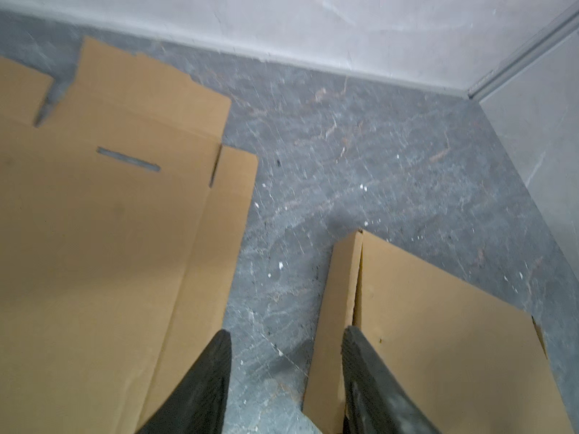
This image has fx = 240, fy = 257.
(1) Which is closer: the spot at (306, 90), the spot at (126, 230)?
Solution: The spot at (126, 230).
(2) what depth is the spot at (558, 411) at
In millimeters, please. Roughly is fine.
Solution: 275 millimetres.
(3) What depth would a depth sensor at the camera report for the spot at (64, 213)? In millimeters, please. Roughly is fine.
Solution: 206 millimetres.
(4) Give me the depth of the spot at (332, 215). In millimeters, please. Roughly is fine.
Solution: 316 millimetres.
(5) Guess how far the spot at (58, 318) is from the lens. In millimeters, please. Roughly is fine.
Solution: 185 millimetres.
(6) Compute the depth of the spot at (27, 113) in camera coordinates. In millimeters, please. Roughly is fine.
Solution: 216 millimetres.
